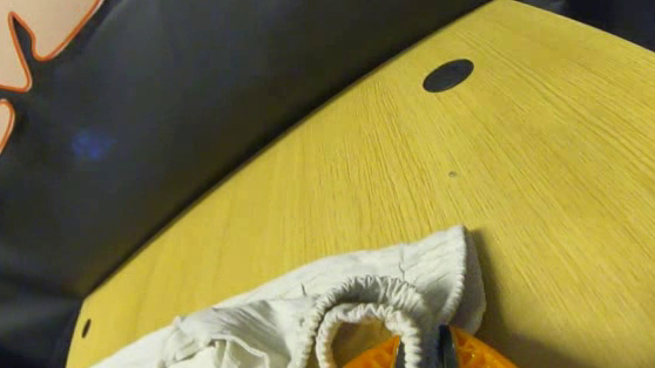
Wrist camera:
**Question:** Identify whichever of the gathered waistband near [372, 300] and the spot at pixel [177, 197] lies farther from the camera. Format: JSON
**Answer:** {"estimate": "spot at pixel [177, 197]"}

**Question:** What's the camera depth reading for the spot at pixel [244, 25] in centimeters? Format: JSON
**Answer:** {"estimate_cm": 42.9}

**Question:** Estimate the camera's range to the spot at pixel [122, 58]. I need it in centimeters. Format: JSON
**Answer:** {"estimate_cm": 43.2}

**Question:** Camera distance of the spot at pixel [169, 22] in centimeters? Format: JSON
**Answer:** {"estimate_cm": 41.5}

**Question:** how far apart the gathered waistband near [372, 300] and the spot at pixel [302, 354]
I need it in centimeters. Format: JSON
**Answer:** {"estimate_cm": 4.8}

